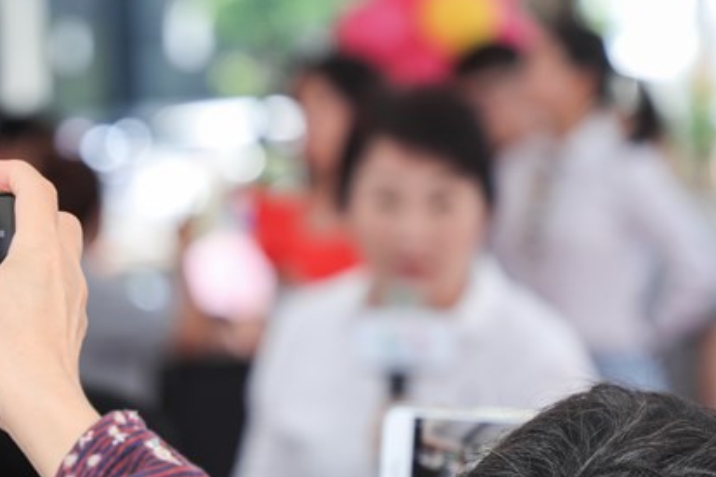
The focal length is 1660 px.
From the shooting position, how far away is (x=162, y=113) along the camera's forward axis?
1773 centimetres

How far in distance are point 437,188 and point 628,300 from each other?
1625 mm

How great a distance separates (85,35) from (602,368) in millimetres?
18280

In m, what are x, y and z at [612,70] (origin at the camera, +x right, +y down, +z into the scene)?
(0.67, -0.44, 4.41)

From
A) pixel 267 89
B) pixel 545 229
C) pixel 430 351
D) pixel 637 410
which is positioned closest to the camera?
pixel 637 410

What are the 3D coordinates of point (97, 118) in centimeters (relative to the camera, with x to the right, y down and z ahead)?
(-299, -138, 1893)

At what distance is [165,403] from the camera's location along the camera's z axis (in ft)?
11.5

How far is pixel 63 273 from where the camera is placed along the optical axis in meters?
1.00

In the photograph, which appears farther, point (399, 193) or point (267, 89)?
point (267, 89)

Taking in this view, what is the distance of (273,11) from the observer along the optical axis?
18622mm

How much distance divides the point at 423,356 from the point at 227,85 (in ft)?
62.8

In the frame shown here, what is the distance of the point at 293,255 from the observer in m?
4.30

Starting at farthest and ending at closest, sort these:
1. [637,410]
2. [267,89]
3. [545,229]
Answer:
[267,89]
[545,229]
[637,410]

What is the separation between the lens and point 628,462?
1.03m

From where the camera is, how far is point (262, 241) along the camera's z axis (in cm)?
446

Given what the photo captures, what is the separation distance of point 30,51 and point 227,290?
517 inches

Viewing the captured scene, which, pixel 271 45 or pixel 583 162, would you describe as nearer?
pixel 583 162

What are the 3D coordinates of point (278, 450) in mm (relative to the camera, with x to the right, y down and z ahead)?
(-126, 335, 2616)

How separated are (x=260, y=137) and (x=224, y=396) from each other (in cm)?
869

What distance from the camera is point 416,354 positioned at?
97.9 inches

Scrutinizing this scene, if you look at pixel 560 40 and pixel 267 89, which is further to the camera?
pixel 267 89

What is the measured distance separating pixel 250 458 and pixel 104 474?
1778mm

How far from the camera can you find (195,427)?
11.2ft
